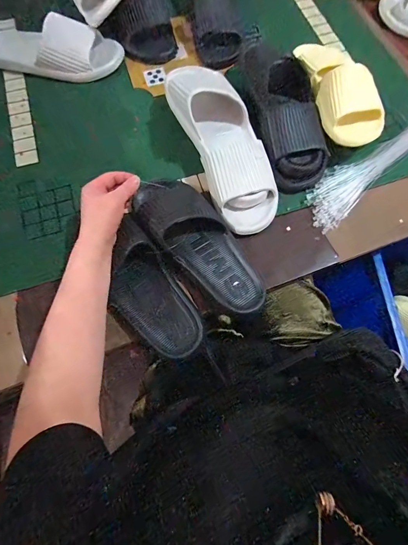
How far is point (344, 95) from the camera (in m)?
0.499
